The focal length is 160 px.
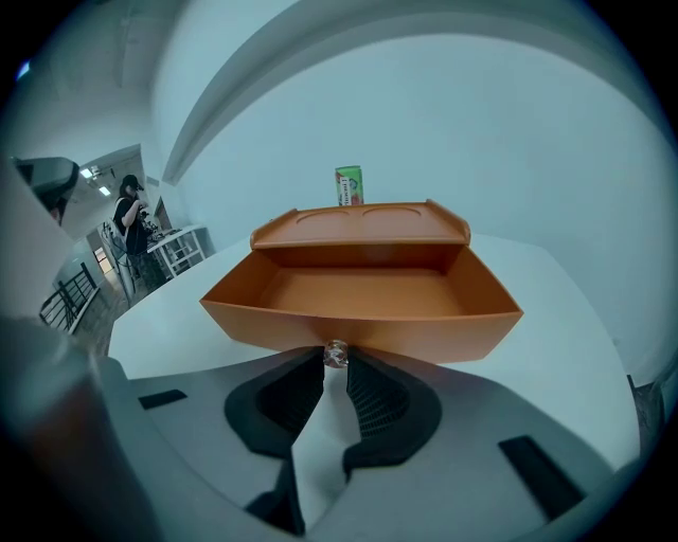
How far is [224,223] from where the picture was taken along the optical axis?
109.0 cm

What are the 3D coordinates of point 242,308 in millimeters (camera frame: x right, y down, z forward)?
(-75, 30, 112)

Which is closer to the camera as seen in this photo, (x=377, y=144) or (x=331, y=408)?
(x=331, y=408)

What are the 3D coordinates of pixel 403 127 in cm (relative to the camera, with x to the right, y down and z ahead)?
(17.5, -39.3, 33.9)

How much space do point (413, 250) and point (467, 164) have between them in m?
0.392

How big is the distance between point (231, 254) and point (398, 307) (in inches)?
16.35

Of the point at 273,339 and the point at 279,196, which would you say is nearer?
the point at 273,339

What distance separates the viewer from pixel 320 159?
505 mm

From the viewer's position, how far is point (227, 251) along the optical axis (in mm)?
397

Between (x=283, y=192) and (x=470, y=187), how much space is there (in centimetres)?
70.2

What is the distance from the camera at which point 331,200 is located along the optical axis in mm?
578

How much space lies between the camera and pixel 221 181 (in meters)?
0.843

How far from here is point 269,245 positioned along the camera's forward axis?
7.13 inches

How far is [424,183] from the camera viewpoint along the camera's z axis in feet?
1.308

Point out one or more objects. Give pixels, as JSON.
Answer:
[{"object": "bare orange drawer", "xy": [359, 292]}, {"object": "small clear knob", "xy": [337, 353]}]

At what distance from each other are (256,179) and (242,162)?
152mm

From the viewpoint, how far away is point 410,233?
0.517 feet

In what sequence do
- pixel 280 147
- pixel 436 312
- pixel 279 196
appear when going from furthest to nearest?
pixel 279 196
pixel 280 147
pixel 436 312
